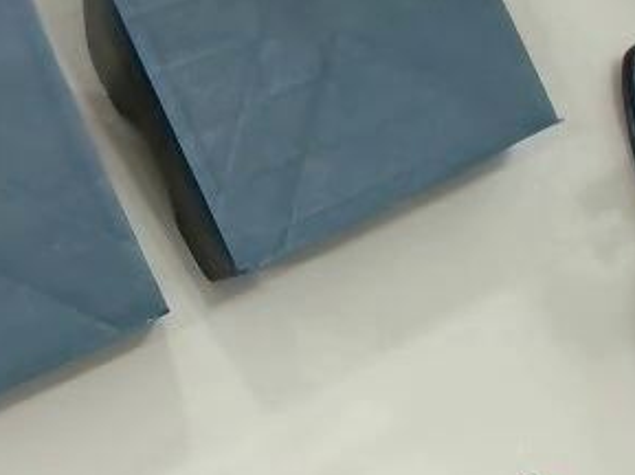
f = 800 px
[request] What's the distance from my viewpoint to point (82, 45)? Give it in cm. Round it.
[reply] The range from the camera to point (82, 45) is 47 cm.
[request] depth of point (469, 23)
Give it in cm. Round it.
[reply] Seen from the camera, point (469, 23) lies at a depth of 44 cm.
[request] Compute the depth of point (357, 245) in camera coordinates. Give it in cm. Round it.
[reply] From the viewpoint of this photo, point (357, 245) is 47 cm away.
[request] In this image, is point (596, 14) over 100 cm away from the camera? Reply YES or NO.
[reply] NO
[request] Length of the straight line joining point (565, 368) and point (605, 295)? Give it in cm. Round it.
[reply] From point (565, 368) to point (605, 295) it is 6 cm.
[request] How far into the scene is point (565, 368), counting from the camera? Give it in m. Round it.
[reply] From the viewpoint of this photo, point (565, 368) is 0.47 m away.
